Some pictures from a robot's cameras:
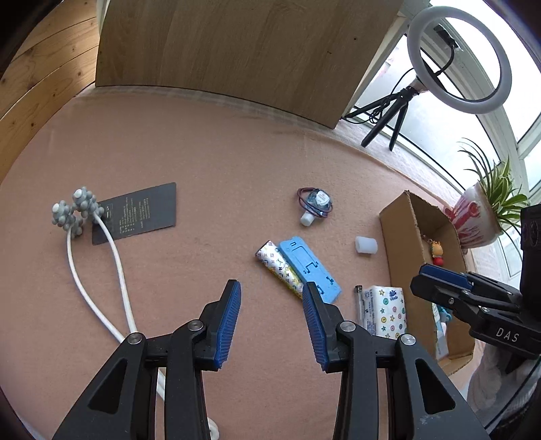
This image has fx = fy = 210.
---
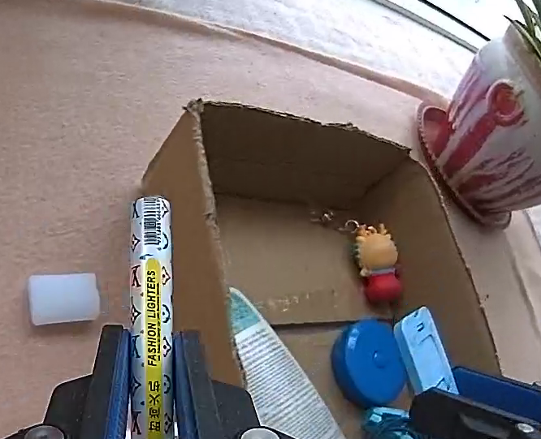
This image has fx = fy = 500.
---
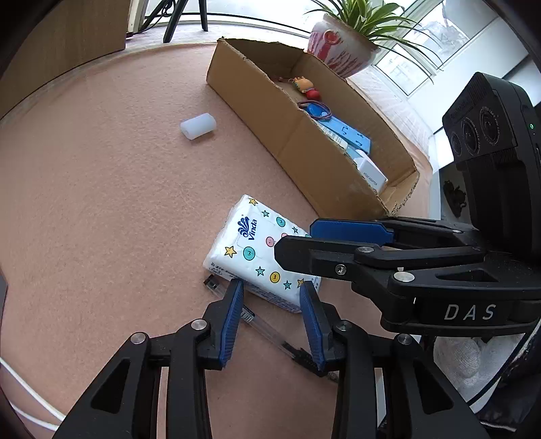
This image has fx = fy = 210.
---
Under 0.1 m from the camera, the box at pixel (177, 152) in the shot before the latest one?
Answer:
No
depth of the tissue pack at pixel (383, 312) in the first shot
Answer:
0.185 m
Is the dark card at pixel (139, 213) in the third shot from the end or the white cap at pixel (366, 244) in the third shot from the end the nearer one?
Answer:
The dark card
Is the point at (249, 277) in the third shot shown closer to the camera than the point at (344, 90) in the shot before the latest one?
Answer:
Yes
